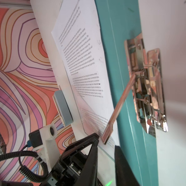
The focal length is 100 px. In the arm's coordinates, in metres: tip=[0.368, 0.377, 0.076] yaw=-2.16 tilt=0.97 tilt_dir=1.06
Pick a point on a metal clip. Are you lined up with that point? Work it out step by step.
Metal clip: pixel (146, 83)
Spot straight below the gripper: (141, 125)
Error right in the picture ≈ -0.002 m
Error up in the picture ≈ 0.050 m
Picture right, in the arm's axes = (cos(yaw), sin(yaw)) = (cos(-2.16), sin(-2.16)) = (-0.556, -0.831)
Picture up, in the arm's axes = (-sin(yaw), cos(yaw)) = (0.831, -0.556)
Move = error right · picture right + error up · picture up = -0.002 · (-0.556, -0.831) + 0.050 · (0.831, -0.556) = (0.043, -0.026) m
New position = tip + move = (0.368, 0.377) + (0.043, -0.026) = (0.411, 0.351) m
Length of the move = √(0.043² + (-0.026)²) = 0.050 m
Lined up (within 0.02 m)? 0.050 ≥ 0.02, so no
